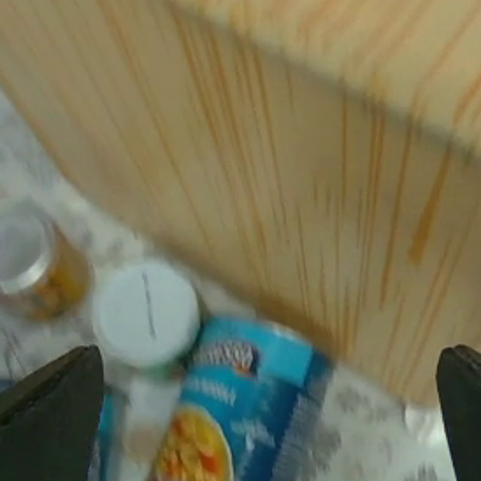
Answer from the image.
Would pushing the white cap located at 146,308 to the right, as seen from the camera, move it toward the can located at 230,453?
1: no
2: yes
2: yes
Which thirds line would the white cap located at 146,308 have to cross the centre of the frame to reach: left or right?
1: right
2: left
1: right
If you read the image row by row starting at the top edge, which of the white cap located at 146,308 or the can located at 230,453 comes up first?
1: the can
2: the white cap
2: the white cap
